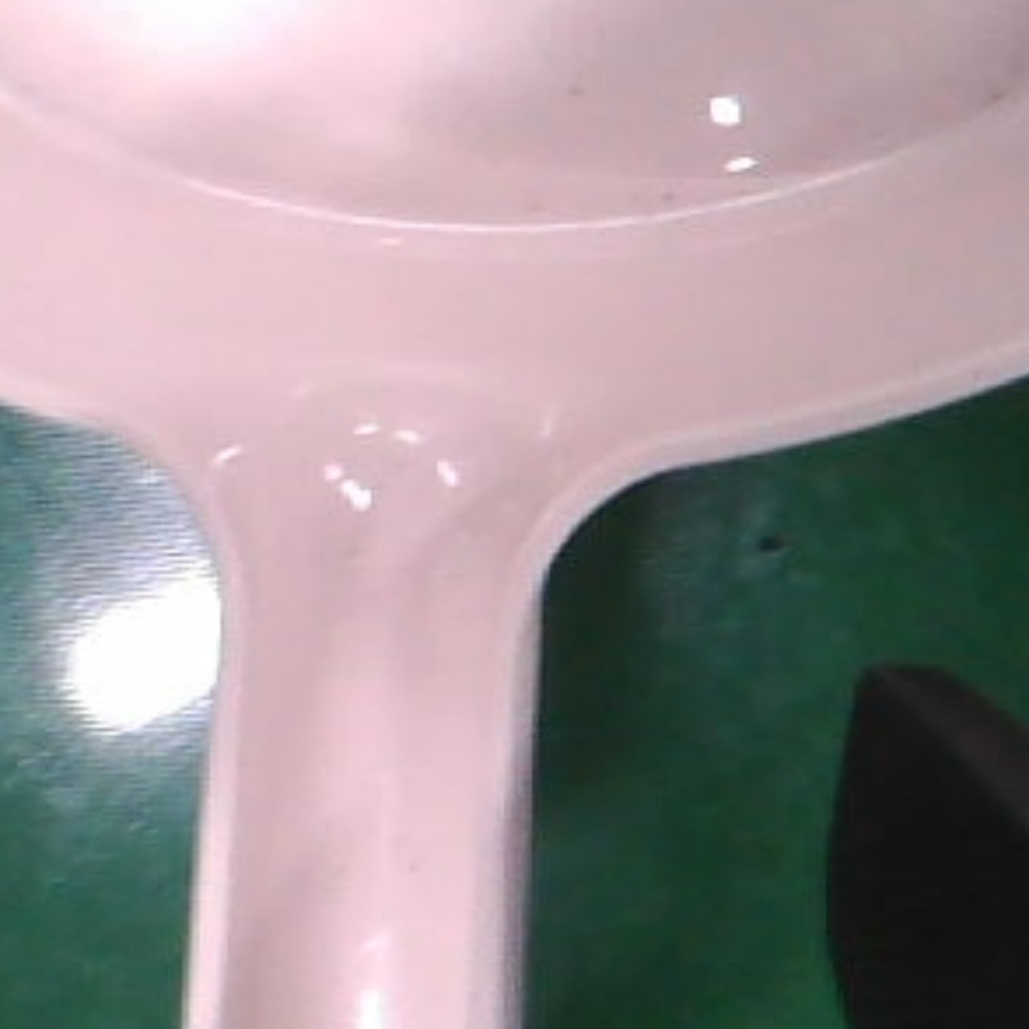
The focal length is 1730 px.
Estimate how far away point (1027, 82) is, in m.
0.189
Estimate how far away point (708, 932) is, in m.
0.224
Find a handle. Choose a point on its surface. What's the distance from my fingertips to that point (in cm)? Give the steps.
Where the fingertips would meet: at (335, 786), depth ≈ 12.0 cm
Handle: at (362, 859), depth ≈ 15.2 cm
Forward = object depth − fingertip depth = 15.2 − 12.0 = 3.2 cm
Right of the fingertips ≈ 0.2 cm
Down from the fingertips ≈ 1.4 cm
Distance = √(forward² + right² + down²) = √(3.2² + 0.2² + 1.4²) = 3.5 cm
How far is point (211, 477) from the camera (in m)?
0.155
